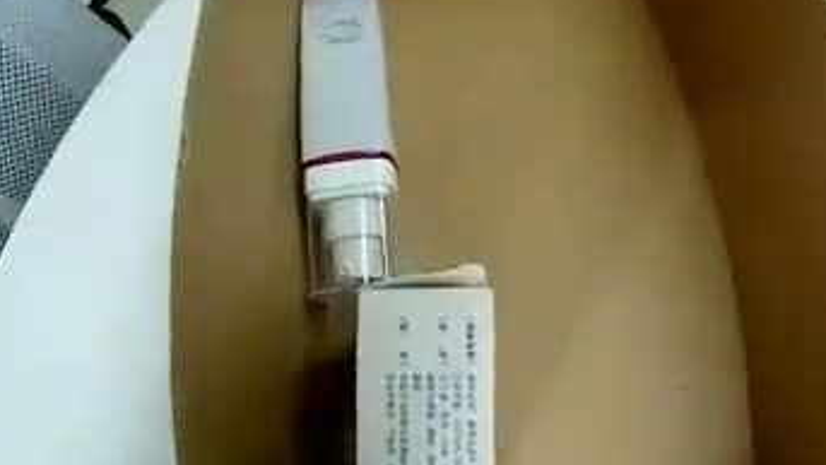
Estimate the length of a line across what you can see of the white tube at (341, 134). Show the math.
Real size ≈ 2.7 cm
Edges: (302, 137), (391, 131)
Size in pixels = √((391 − 302)² + (137 − 131)²) = 89 px
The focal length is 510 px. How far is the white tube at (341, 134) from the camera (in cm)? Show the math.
Distance = focal length × real size / size in pixels = 510 × 2.7 / 89 = 15.5 cm
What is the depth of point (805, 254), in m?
0.119
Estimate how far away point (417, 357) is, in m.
0.101
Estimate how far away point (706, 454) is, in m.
0.146
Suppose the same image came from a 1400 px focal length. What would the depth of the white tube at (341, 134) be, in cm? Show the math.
Distance = focal length × real size / size in pixels = 1400 × 2.7 / 89 = 42.5 cm
